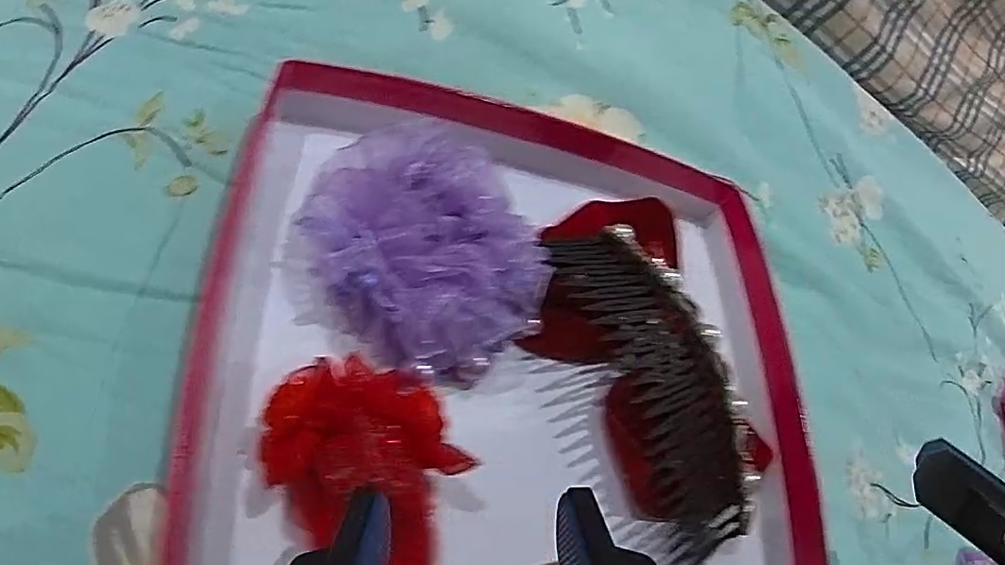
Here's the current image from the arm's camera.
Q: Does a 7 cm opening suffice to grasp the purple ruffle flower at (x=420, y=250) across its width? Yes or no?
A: No.
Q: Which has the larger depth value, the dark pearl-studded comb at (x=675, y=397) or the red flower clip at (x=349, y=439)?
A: The dark pearl-studded comb.
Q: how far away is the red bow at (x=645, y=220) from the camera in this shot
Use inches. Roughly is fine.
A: 9 in.
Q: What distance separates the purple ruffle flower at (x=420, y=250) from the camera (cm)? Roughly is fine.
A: 17 cm.
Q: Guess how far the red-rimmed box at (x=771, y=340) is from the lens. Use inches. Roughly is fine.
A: 9 in.
